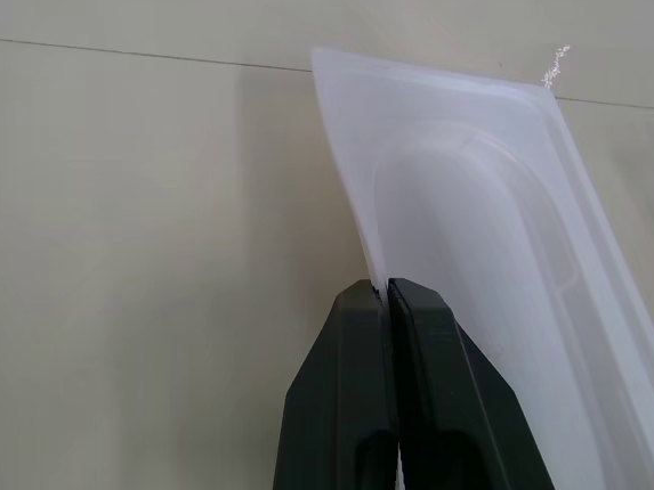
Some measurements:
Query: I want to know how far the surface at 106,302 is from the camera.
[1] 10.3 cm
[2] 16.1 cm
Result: [1]
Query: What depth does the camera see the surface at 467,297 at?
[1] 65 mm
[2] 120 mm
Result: [2]
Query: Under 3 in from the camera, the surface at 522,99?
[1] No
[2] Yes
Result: [1]
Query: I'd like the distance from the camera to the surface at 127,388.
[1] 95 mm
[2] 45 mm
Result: [1]
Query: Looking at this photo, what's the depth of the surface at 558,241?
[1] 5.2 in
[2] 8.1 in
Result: [1]
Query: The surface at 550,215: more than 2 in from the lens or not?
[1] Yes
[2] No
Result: [1]
